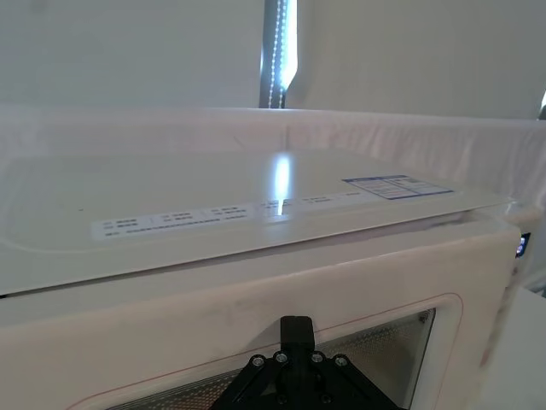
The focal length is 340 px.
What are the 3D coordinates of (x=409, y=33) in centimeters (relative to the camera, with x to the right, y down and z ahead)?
(35.5, -45.8, 89.6)

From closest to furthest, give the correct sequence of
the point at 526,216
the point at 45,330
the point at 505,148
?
the point at 45,330, the point at 526,216, the point at 505,148

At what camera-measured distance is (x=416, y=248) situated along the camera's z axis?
20.3 centimetres

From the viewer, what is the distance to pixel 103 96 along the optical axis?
24.56 inches

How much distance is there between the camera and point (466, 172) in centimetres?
82.8

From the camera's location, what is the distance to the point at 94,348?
5.91 inches

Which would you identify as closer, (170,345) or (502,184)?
(170,345)

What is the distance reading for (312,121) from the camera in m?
0.582

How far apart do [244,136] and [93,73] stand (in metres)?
0.321

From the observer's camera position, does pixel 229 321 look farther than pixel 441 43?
No

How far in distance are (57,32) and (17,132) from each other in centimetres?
28.6

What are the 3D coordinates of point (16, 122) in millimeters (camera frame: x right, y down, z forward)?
(-300, -95, 387)

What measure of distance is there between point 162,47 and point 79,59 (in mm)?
148

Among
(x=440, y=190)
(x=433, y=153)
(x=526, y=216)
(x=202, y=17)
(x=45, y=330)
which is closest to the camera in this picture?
(x=45, y=330)

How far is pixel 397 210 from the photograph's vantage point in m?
0.261

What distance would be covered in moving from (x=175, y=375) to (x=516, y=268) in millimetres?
306

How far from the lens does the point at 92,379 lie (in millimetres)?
153

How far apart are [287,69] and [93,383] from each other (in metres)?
0.748

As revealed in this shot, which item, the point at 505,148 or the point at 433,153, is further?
the point at 505,148

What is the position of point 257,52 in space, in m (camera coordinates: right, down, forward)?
(-0.041, -0.335, 0.740)

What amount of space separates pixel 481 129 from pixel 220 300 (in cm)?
85.9

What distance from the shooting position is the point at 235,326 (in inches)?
6.67

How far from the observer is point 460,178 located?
0.824 m
